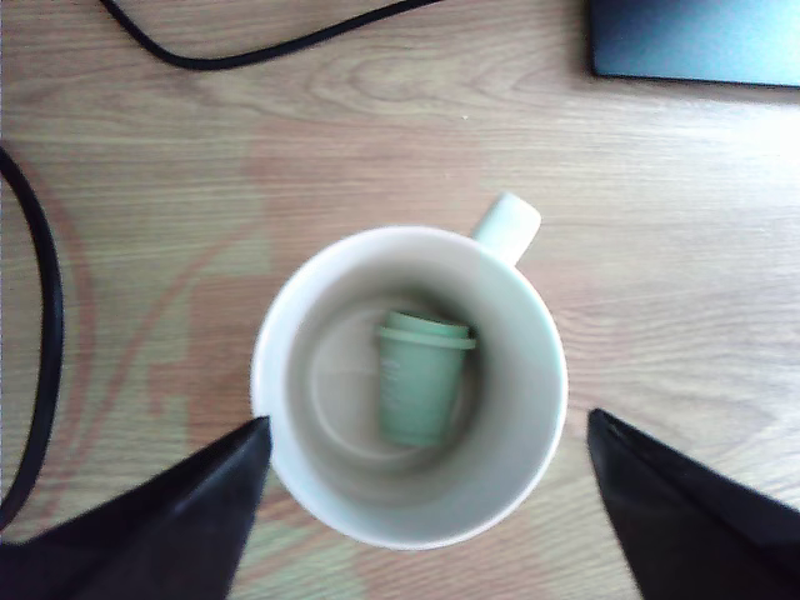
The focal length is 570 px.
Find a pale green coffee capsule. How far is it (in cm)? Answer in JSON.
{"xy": [424, 378], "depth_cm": 19.8}
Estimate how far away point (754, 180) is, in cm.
25.6
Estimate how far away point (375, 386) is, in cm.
21.6
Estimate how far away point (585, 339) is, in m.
0.237
